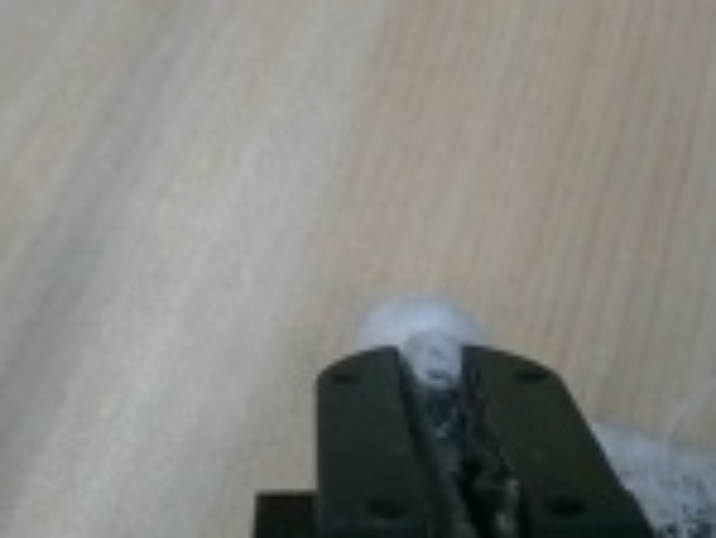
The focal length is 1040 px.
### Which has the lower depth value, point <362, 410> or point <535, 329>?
point <362, 410>

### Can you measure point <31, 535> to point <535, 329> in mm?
63

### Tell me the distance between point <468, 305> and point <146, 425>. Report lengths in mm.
41

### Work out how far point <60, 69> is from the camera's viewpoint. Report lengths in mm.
138

